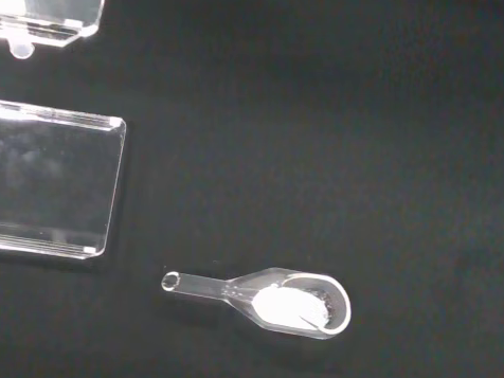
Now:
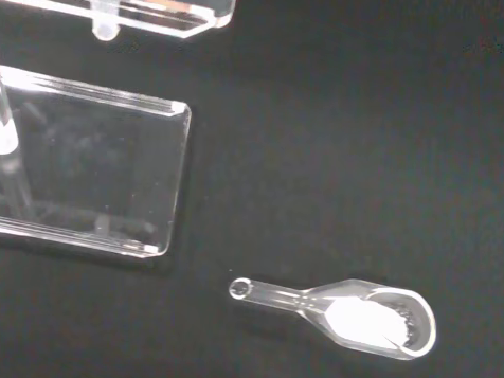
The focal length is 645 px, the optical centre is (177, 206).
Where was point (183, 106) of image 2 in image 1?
[119, 121]
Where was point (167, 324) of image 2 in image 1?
[105, 317]
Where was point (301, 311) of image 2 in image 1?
[226, 299]
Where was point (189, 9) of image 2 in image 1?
[64, 22]
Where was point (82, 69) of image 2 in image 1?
[25, 92]
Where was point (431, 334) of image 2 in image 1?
[347, 313]
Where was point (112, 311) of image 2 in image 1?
[54, 308]
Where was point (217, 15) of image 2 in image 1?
[85, 25]
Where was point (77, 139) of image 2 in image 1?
[21, 154]
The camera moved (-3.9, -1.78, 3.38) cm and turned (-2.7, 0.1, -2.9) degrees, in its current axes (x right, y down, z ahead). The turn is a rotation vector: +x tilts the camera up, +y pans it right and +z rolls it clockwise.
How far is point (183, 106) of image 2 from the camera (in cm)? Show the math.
Same point in image 1: (119, 121)
Lens distortion: small
With the camera's turn undone = (119, 121) rotated by (2.7, -0.1, 2.9) degrees = (123, 87)
Shift in x = 123 - 183 = -60 px
Pixels from centre = 123 - 177 = -54 px
Depth = (focal length * move right - pixels from centre * move ahead) / shift = (645 * (-3.9) - (-54) * 3.38) / (-60) = (-2515.5 - (-182.52)) / (-60) = -2332.98 / (-60) = 38.9 cm
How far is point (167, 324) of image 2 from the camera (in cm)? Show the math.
Same point in image 1: (105, 317)
Lens distortion: small
With the camera's turn undone = (105, 317) rotated by (2.7, -0.1, 2.9) degrees = (100, 282)
Shift in x = 100 - 167 = -67 px
Pixels from centre = 100 - 177 = -77 px
Depth = (focal length * move right - pixels from centre * move ahead) / shift = (645 * (-3.9) - (-77) * 3.38) / (-67) = (-2515.5 - (-260.26)) / (-67) = -2255.24 / (-67) = 33.7 cm
